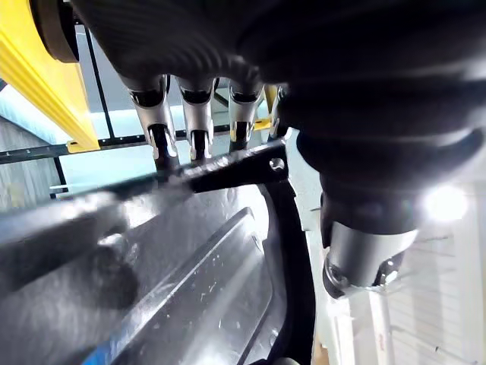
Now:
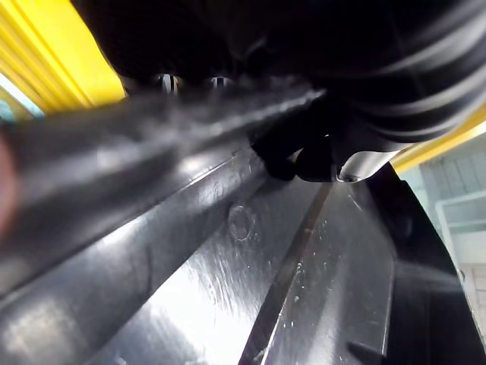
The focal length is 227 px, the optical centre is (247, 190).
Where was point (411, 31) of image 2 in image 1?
on the gripper
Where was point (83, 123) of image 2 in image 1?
moved
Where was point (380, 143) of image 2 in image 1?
on the gripper
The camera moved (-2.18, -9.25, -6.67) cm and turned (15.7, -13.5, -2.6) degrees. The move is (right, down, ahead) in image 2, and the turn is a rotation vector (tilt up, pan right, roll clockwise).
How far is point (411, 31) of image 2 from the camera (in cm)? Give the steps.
Same point in image 1: it moves with the camera, so can't triangulate
Depth by eye ≈ 4.1 cm
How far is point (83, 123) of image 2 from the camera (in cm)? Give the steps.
Same point in image 1: it moved, so can't triangulate
Depth by eye ≈ 4.8 cm
